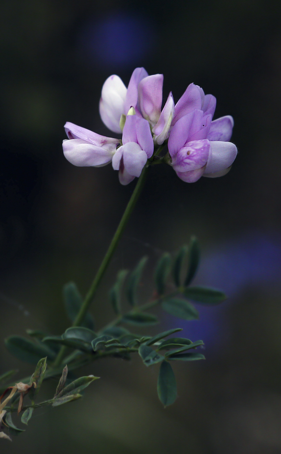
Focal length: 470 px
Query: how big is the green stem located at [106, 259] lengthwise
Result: Roughly 37 mm.
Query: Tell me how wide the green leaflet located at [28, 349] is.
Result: Approximately 4 mm.
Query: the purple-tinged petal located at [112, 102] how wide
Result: Close to 5 mm.
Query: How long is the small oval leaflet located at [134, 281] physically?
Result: It's 12 mm long.
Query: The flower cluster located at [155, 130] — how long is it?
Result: Approximately 27 mm.
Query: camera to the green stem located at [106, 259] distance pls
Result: Roughly 81 mm from the viewpoint.
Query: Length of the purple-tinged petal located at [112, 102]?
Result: Around 10 mm long.
